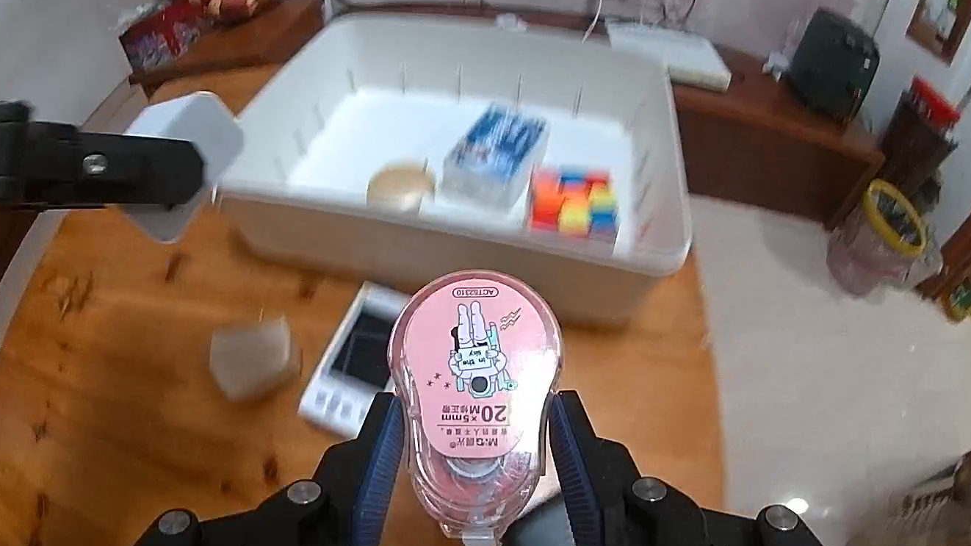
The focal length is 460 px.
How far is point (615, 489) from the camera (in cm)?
7.7
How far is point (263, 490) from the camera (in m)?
0.23
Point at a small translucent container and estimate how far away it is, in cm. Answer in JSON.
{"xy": [251, 356], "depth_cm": 24.8}
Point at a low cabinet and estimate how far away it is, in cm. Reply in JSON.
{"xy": [764, 120], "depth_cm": 92.0}
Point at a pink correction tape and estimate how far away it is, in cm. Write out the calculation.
Location: (478, 356)
Edges: (402, 404), (545, 428)
Span in the image = √((545 - 402)² + (428 - 404)²) = 145 px
True span ≈ 3.5 cm
Distance = focal length × true span / span in the image = 460 × 3.5 / 145 = 11.1 cm
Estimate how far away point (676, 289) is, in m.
0.30
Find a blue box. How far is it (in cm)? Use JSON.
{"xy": [496, 153], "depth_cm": 32.7}
